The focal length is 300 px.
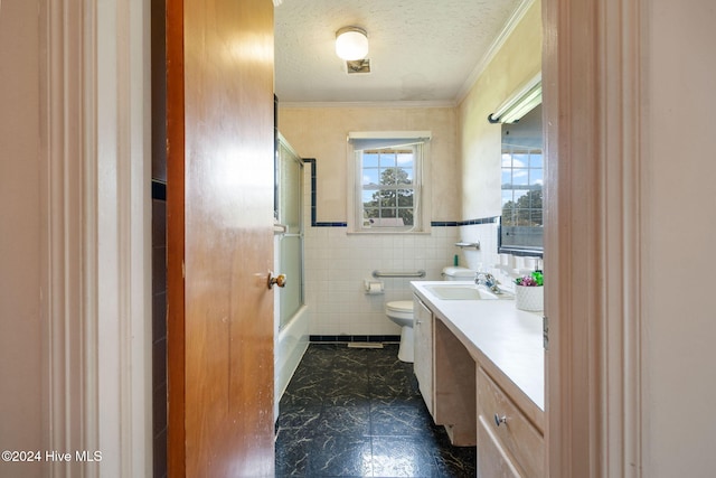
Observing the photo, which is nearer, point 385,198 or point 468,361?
point 468,361

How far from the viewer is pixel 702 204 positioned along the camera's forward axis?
14.1 inches

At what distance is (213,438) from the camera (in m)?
0.74

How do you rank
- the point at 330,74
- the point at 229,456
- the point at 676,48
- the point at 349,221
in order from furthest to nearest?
the point at 349,221, the point at 330,74, the point at 229,456, the point at 676,48

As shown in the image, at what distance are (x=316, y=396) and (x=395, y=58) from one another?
2.55 m

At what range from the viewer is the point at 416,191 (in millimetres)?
3119

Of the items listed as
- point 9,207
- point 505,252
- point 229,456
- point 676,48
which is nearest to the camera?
point 676,48

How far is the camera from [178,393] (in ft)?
2.02

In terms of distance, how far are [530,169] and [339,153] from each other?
187cm

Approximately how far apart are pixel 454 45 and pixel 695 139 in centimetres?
222

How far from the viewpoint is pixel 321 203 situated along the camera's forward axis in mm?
3094

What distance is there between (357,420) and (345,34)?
245 centimetres

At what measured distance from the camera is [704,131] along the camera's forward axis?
1.17 feet

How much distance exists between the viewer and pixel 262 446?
106cm

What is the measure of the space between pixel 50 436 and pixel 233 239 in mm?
512

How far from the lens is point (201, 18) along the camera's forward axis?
68cm

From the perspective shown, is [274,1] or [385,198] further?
[385,198]

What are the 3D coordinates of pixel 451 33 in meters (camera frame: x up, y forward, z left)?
(1.38, 2.02, -0.63)

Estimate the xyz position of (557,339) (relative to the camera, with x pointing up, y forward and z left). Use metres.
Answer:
(-0.15, 0.45, -0.30)

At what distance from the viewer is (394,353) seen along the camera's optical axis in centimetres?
280

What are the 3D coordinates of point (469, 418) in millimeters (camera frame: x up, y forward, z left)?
(-918, 1545, -571)

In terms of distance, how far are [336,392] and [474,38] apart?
2637 millimetres

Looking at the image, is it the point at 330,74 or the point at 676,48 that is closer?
the point at 676,48
